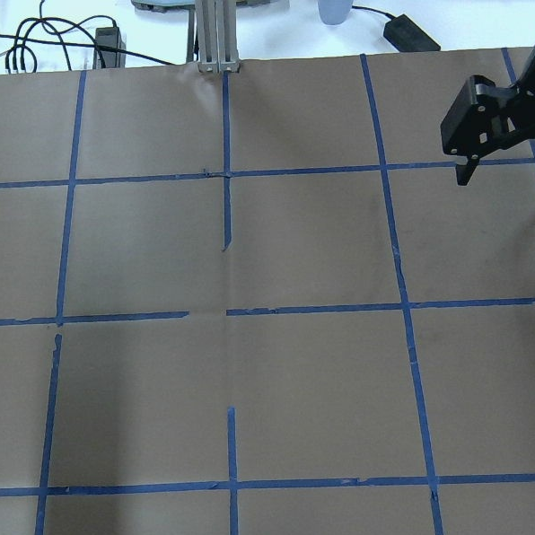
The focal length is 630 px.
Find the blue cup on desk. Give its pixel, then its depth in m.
(331, 12), 1.176 m
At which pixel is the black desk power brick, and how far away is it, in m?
(399, 30), 1.159 m
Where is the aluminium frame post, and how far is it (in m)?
(216, 20), 0.970 m
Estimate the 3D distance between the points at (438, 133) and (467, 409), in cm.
43.6
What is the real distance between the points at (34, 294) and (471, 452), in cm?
63.0
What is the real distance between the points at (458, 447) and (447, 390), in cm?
7.7
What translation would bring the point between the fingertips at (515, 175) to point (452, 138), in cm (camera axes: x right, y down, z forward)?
-7.5, -1.6, -5.5
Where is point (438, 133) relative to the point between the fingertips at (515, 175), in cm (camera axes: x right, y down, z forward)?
-8.3, -2.2, -4.7
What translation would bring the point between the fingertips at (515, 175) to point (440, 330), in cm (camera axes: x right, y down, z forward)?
5.0, 13.8, 32.1
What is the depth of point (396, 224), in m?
0.930
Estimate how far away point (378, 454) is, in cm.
79.4
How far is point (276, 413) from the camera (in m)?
0.822
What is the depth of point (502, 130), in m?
0.482
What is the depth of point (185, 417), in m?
0.826
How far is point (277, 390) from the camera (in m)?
0.832
